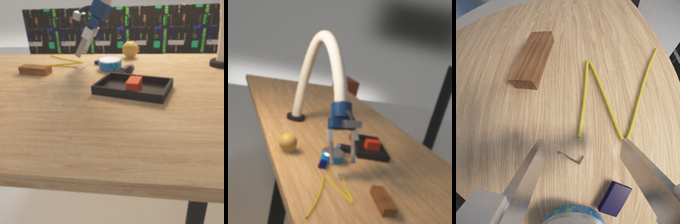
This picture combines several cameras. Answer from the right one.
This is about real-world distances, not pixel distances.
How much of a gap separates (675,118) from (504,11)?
56.6 centimetres

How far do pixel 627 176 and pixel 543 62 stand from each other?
212 millimetres

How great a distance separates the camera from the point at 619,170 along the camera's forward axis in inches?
5.86

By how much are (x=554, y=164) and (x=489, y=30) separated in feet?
1.344

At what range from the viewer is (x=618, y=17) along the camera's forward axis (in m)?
0.253

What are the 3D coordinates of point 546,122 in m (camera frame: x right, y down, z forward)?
(-0.030, 0.015, 0.179)

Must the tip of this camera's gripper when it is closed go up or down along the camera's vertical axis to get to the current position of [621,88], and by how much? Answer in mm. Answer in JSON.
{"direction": "up", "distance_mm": 70}

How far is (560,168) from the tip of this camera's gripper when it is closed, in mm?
61

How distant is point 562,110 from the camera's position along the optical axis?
18.3cm

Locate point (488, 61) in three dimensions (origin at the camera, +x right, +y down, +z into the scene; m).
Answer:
(-0.178, -0.110, 0.237)

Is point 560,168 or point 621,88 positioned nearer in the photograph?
point 560,168

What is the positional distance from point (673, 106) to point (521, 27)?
37.4cm

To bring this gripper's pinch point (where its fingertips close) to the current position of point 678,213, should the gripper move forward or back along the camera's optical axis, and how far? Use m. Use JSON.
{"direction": "back", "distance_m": 0.088}

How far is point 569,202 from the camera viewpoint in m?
0.141

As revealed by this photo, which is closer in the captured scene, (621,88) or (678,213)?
(678,213)

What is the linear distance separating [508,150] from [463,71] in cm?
24.7

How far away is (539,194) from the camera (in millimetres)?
147

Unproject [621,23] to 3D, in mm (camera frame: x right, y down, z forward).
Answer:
(127, -213, 243)

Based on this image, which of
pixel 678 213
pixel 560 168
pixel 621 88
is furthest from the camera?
pixel 621 88

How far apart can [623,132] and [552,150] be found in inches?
3.89

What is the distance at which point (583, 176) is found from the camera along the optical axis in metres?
0.151

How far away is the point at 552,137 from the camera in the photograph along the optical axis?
0.172 meters

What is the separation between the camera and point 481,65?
237mm

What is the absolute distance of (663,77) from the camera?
186 millimetres

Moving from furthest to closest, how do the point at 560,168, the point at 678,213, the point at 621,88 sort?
the point at 621,88 > the point at 560,168 > the point at 678,213

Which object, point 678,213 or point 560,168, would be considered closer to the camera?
point 678,213
